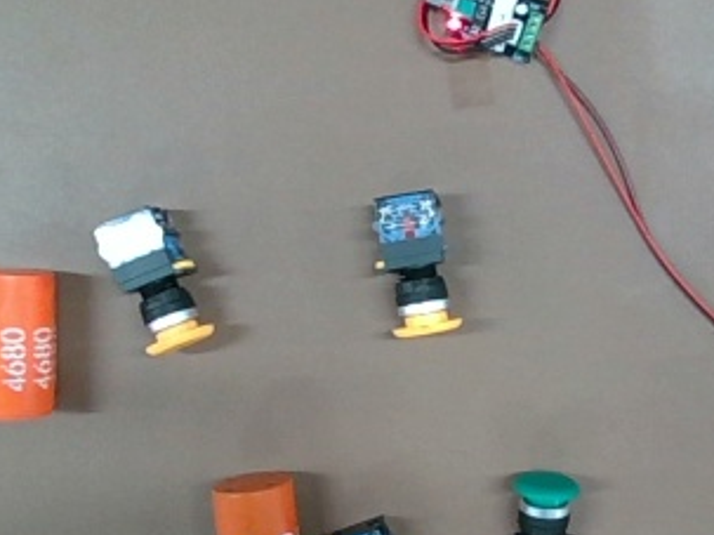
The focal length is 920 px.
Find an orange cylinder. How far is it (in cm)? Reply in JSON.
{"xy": [8, 300], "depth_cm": 49.0}
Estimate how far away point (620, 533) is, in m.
0.546
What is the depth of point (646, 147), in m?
0.514
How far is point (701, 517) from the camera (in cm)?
54.4
